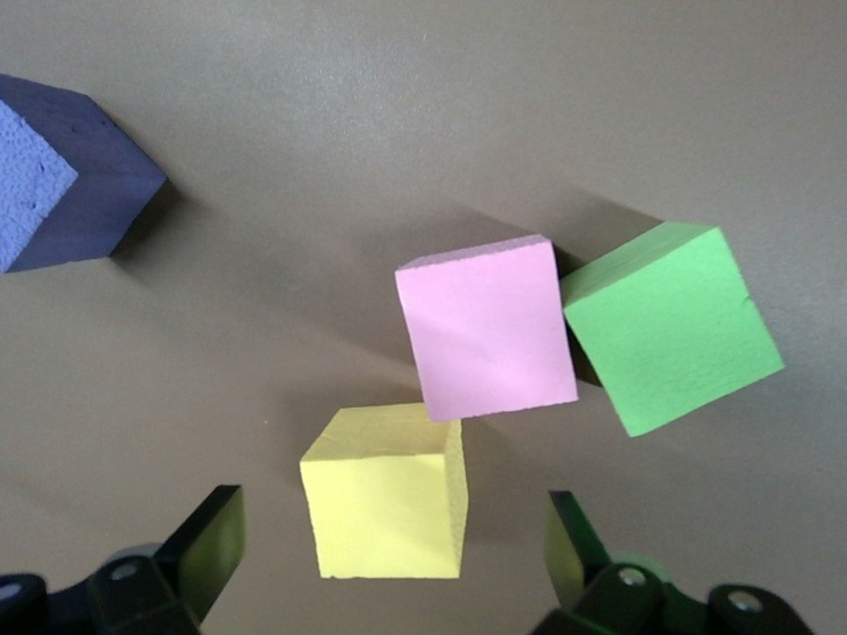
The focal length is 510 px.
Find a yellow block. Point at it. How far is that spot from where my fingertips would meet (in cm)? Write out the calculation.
Where the fingertips would meet: at (395, 516), depth: about 16.4 cm
Yellow block: at (384, 470), depth: about 21.6 cm
Forward = object depth - fingertip depth = 21.6 - 16.4 = 5.2 cm
Right of the fingertips: about -0.8 cm
Down from the fingertips: about 0.0 cm
Distance = sqrt(forward^2 + right^2 + down^2) = sqrt(5.2^2 + (-0.8)^2 + 0.0^2) = 5.3 cm
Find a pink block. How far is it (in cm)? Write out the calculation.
Pixel: (481, 304)
Opposite edges: (412, 342), (563, 316)
Apparent span = sqrt((563 - 412)^2 + (342 - 316)^2) = 153 px
Physical span: about 5.9 cm
Distance from the camera = focal length * physical span / apparent span = 510 * 5.9 / 153 = 19.7 cm
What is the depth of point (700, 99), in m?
0.22
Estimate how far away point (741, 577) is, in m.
0.27
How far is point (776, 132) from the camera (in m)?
0.22
